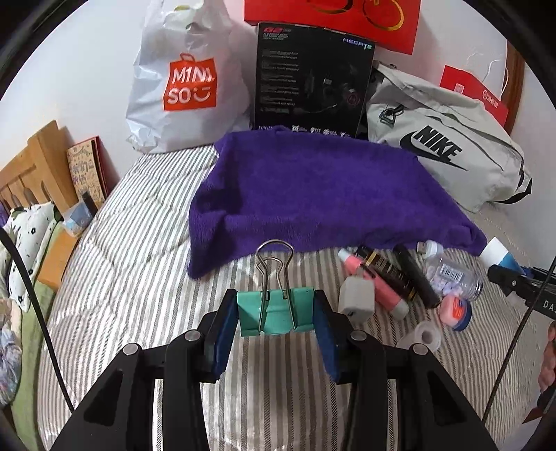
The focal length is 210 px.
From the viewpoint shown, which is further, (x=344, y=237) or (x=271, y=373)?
(x=344, y=237)

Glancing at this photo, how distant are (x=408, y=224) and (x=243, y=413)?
226 mm

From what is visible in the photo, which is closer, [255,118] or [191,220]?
[191,220]

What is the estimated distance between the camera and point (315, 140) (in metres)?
0.317

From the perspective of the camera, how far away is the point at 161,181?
27.9 cm

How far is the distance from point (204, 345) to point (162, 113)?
34.9cm

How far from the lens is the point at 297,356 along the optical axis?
0.470 ft

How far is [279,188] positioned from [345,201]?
0.280ft

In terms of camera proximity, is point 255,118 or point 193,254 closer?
point 193,254

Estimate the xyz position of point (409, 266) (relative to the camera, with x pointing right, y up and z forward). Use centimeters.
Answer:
(13.4, -2.5, 18.1)

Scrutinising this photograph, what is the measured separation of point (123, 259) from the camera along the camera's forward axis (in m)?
0.189

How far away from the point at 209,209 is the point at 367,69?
375 mm

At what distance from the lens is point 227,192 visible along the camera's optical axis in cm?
22.3

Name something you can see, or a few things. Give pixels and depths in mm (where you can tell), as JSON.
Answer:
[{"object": "pink tube", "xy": [377, 288]}, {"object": "black box", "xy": [313, 79], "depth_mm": 297}, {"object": "white cube", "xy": [357, 298], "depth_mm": 152}, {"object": "pink lid", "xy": [455, 311]}, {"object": "white miniso bag", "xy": [181, 83], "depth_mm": 230}, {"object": "teal binder clip", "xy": [275, 312], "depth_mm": 112}]

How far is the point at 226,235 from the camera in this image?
7.11 inches

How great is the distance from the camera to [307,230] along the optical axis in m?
0.187

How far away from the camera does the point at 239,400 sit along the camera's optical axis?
118 mm

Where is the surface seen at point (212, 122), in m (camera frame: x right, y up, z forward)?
(-0.104, 0.196, 0.305)
